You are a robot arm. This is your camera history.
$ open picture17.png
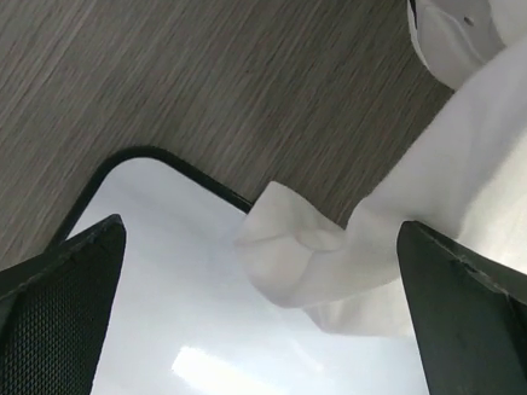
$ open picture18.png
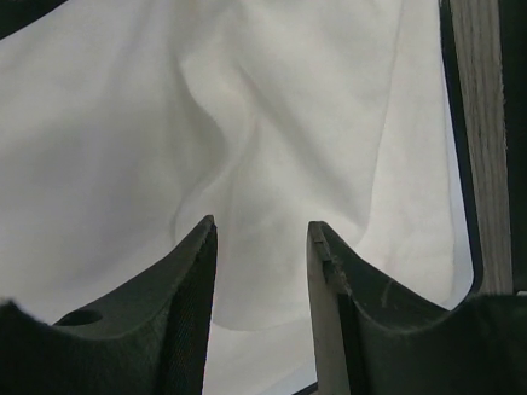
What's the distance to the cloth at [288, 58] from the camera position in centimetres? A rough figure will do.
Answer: 14 cm
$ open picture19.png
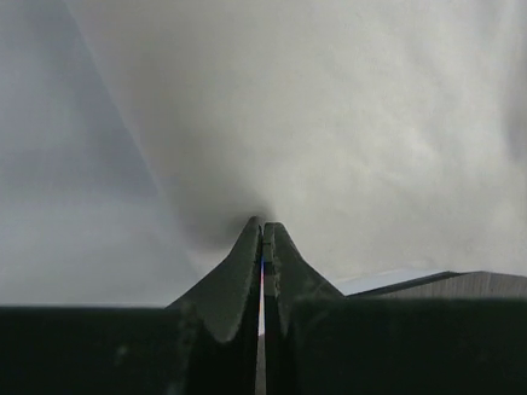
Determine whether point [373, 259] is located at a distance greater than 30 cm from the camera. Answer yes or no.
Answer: no
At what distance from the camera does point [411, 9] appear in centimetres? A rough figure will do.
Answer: 11 cm
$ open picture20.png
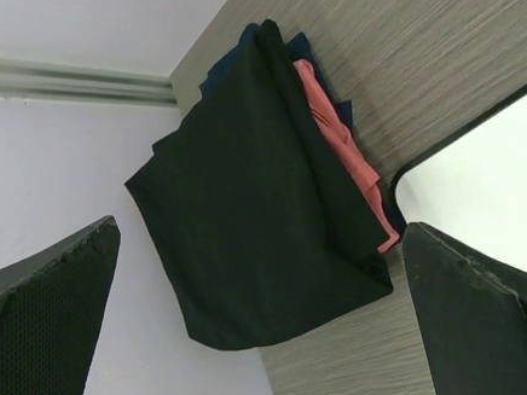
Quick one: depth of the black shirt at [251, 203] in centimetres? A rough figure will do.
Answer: 40 cm
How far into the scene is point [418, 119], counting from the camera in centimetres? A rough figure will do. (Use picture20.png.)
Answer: 36 cm
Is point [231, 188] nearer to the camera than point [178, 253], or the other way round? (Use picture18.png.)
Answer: point [178, 253]
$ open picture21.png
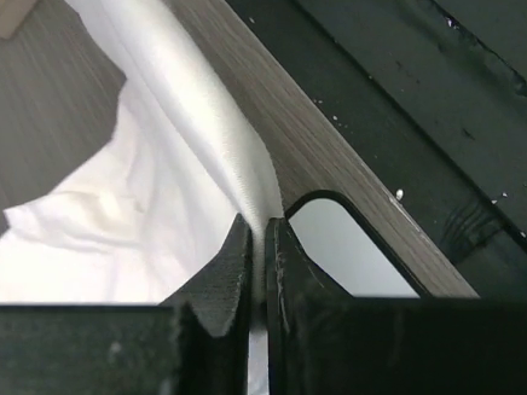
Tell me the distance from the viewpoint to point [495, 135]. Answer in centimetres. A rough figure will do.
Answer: 26 cm
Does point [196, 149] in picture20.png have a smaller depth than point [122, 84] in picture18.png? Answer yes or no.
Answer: no
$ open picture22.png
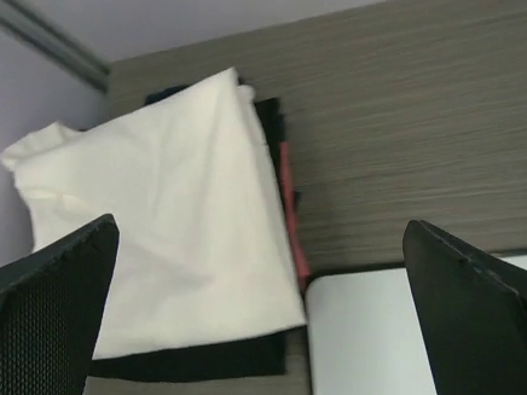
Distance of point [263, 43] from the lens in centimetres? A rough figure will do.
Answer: 52 cm
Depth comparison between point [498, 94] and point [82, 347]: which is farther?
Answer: point [498, 94]
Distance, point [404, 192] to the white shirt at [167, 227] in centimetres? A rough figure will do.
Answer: 21 cm
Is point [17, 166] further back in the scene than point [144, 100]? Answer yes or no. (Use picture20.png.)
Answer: no
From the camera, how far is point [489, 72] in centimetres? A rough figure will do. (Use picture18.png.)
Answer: 19 cm
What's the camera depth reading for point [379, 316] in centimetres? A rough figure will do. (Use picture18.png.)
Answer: 7 cm
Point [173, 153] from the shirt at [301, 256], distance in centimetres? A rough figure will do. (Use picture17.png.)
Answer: 8 cm
